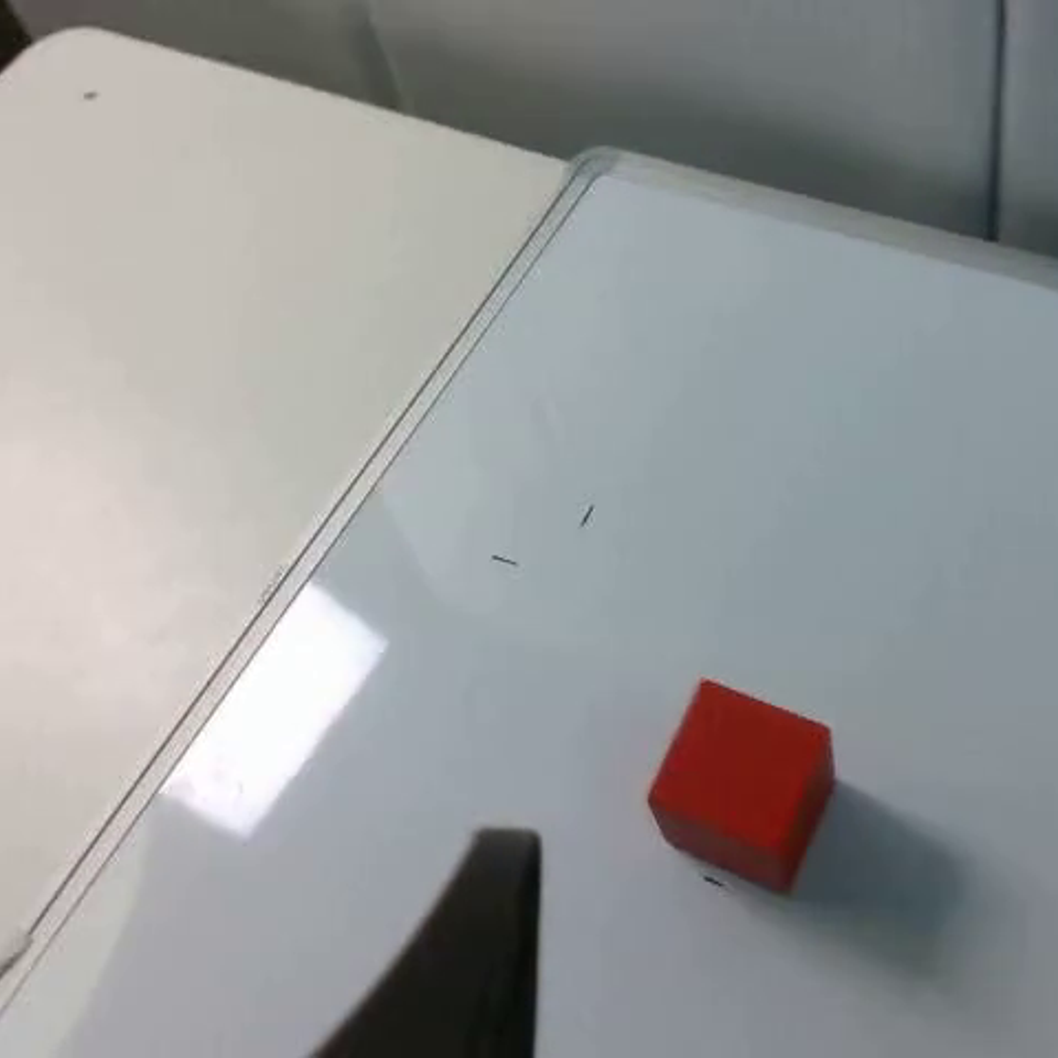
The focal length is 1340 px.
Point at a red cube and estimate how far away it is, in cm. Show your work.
Pixel: (743, 781)
Edges: (711, 862), (775, 707)
Apparent size = √((775 − 711)² + (862 − 707)²) = 168 px
Real size ≈ 6.1 cm
Depth = focal length × real size / apparent size = 1340 × 6.1 / 168 = 48.7 cm
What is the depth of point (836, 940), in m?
0.472
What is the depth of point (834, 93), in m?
0.640
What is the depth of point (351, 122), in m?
0.758
